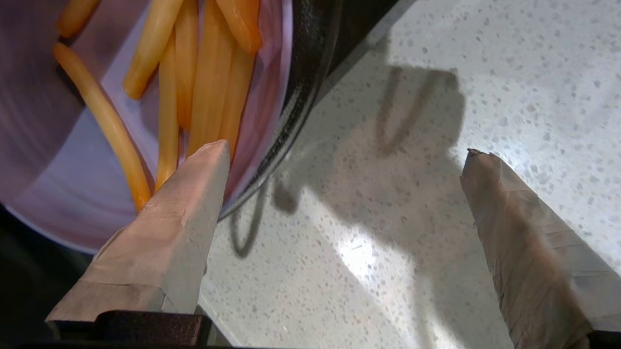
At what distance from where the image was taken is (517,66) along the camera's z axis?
18.1 cm

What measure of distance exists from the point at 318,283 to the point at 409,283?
6.6 cm

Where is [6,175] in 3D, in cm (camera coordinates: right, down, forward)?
(-16.3, 0.1, 18.3)

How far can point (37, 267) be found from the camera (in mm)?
223

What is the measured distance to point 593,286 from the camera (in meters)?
0.069

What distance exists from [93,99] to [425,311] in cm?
24.0

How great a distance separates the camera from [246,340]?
0.287 meters

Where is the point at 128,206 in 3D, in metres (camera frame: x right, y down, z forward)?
(-0.097, 0.017, 0.183)

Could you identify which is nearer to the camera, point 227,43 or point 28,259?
point 227,43

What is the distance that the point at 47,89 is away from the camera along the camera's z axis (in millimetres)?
193

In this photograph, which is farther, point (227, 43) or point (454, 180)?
point (454, 180)

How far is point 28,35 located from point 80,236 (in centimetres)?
11.5

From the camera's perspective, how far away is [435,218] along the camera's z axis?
218 mm

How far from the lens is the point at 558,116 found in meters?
0.182

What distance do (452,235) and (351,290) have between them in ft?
0.268

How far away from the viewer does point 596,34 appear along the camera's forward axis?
167 mm

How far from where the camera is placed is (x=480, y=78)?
0.189 m

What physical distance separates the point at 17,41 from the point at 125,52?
0.061 m

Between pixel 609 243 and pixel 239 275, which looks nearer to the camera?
pixel 609 243

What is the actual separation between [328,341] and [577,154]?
0.207 m

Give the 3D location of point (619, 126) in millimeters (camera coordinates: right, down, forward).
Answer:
(160, -25, 174)
